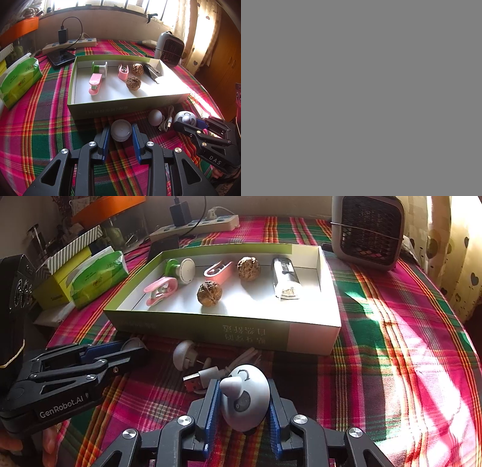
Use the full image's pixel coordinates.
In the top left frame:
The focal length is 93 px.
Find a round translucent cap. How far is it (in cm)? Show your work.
Position in the image: (121, 130)
Edges: (120, 142), (122, 119)
Span in the image = √((122 - 120)² + (142 - 119)²) = 23 px
True span ≈ 3.0 cm
Depth = focal length × true span / span in the image = 93 × 3.0 / 23 = 12.1 cm
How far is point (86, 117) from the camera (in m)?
0.129
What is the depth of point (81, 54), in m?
0.265
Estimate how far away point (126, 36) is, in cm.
47.8
